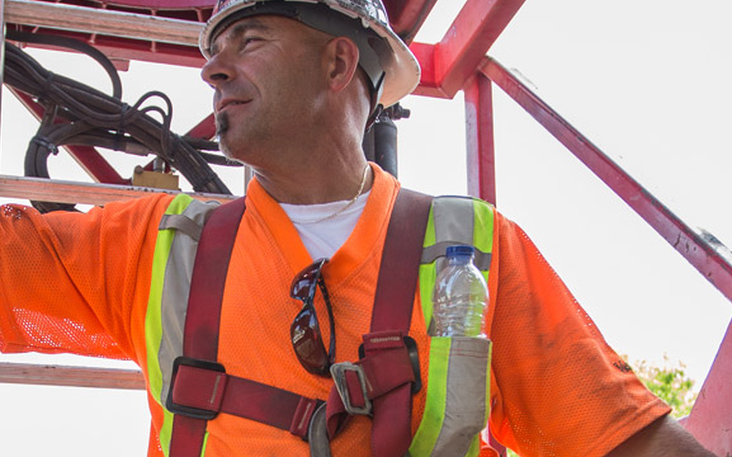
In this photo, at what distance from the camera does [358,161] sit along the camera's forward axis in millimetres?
2698

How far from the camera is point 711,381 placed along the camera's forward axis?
8.14 ft

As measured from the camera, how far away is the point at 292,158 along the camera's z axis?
257cm

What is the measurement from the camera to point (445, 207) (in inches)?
93.0

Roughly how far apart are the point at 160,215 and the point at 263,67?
0.46 meters

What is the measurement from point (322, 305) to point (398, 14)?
3.18m

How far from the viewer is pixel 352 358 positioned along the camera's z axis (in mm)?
2161

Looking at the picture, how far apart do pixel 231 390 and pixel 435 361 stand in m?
0.39

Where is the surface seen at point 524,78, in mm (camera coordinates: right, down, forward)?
(699, -661, 4946)

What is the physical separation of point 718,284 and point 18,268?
2.04 meters

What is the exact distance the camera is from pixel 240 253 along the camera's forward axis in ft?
7.61

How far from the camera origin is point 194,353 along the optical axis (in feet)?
6.98

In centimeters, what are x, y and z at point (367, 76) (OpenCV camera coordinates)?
(0, -40, 292)

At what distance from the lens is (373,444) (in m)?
2.00

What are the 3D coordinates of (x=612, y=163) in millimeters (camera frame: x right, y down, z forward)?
(879, -231, 4000)

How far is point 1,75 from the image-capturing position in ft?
13.0

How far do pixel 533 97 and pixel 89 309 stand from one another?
2856mm

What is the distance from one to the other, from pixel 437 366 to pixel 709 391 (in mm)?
763

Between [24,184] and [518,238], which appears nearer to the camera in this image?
[518,238]

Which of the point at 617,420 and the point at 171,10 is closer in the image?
the point at 617,420

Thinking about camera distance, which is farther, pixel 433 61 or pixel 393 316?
pixel 433 61

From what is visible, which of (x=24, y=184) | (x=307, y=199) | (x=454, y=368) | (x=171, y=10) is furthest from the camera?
(x=171, y=10)

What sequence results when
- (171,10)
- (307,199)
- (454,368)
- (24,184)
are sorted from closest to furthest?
(454,368), (307,199), (24,184), (171,10)
